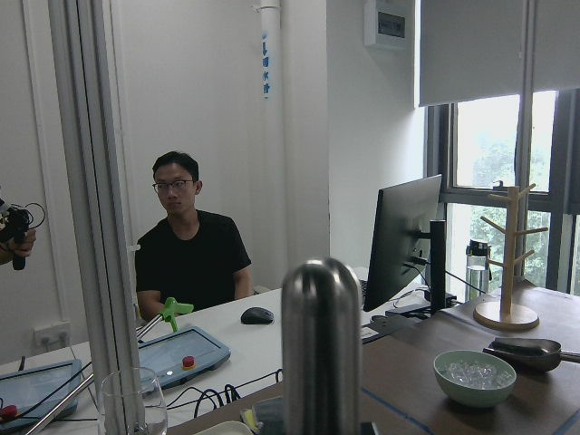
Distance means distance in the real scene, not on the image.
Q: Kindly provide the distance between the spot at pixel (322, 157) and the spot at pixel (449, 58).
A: 1.03 meters
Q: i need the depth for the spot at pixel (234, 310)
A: It's 1.48 meters away.
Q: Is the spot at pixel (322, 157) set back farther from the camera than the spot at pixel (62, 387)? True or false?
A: true
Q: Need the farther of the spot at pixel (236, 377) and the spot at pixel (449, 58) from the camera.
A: That's the spot at pixel (449, 58).
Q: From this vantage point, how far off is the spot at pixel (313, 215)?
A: 2.61 meters.
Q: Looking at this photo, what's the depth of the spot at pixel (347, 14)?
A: The depth is 2.40 meters.
